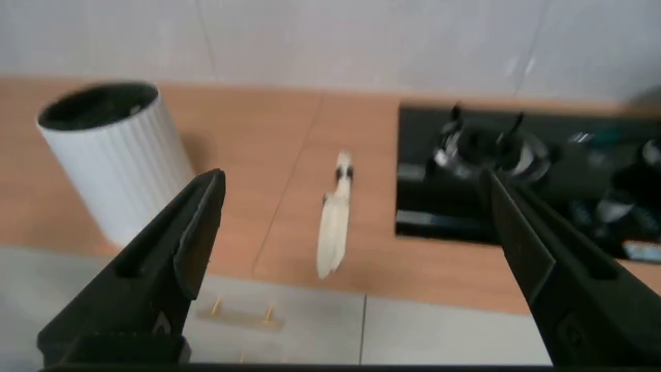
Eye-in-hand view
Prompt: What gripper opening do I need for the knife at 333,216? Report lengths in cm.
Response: I'd put it at 4.2cm.

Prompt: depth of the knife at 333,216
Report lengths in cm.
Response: Close to 52.1cm.

